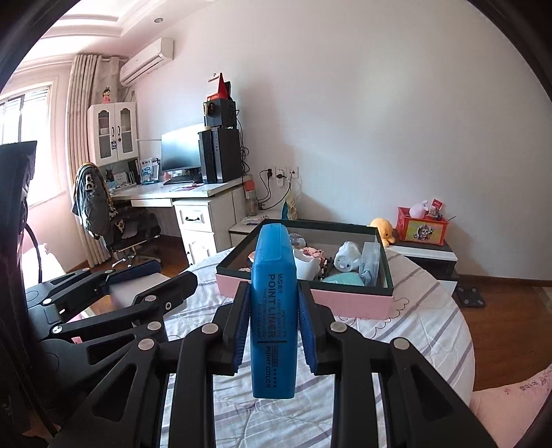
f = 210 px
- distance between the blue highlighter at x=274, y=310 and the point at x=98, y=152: 2.46 m.
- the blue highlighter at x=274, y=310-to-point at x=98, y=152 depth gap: 1.42 m.
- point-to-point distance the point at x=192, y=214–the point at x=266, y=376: 1.27 m.
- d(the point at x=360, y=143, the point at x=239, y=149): 0.85 m.
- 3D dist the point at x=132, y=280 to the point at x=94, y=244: 2.43 m.
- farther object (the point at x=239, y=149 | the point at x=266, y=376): The point at x=239, y=149.
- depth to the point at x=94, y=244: 1.72 m.
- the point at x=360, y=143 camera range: 1.23 m.
